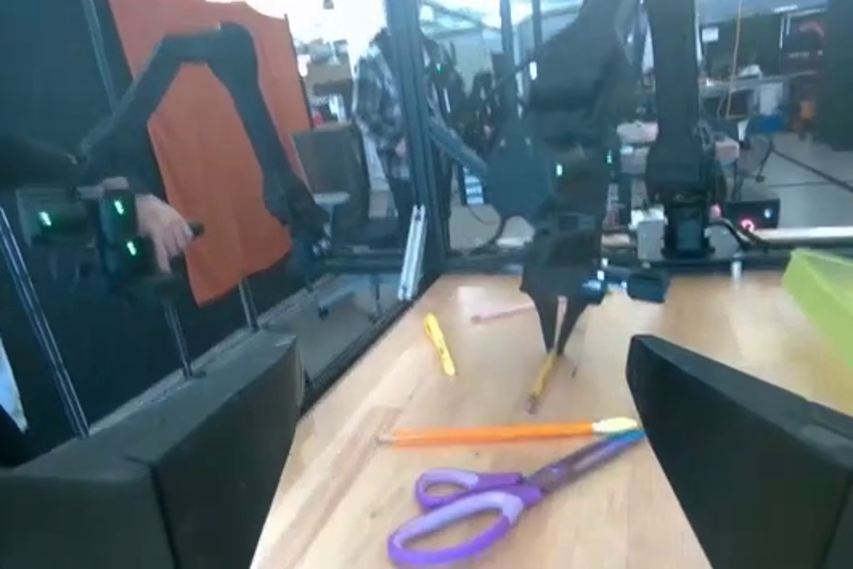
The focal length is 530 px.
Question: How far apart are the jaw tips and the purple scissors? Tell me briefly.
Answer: About 26.0 centimeters from the purple scissors.

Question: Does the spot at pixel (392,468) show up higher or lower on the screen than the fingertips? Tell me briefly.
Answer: The spot at pixel (392,468) is lower in the 2D image.

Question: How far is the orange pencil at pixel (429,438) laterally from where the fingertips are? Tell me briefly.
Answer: Estimate: 0.6 centimeters left.

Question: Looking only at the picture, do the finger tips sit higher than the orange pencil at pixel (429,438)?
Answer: Yes.

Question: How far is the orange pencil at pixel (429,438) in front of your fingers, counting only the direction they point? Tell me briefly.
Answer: 25.1 centimeters more.

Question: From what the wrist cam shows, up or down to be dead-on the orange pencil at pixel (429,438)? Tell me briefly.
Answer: Down, in its own frame.

